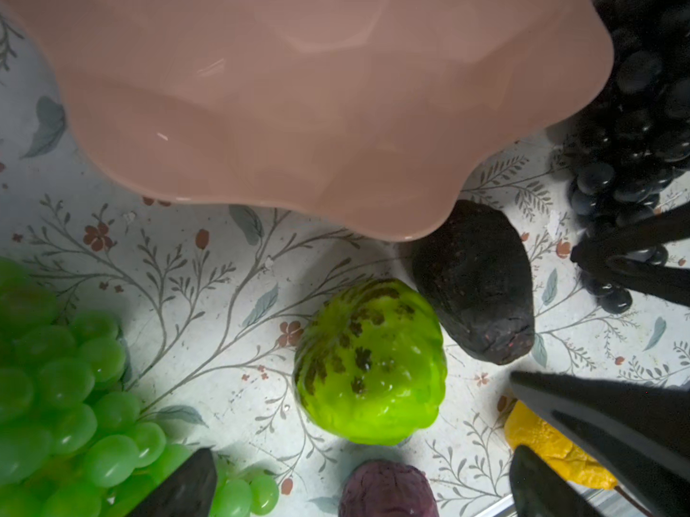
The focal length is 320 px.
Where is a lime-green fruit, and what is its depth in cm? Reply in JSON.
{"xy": [371, 362], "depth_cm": 12.5}
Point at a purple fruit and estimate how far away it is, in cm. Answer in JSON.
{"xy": [389, 516], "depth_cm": 16.5}
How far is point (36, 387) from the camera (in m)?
0.116
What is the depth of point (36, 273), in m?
0.152
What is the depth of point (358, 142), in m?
0.140
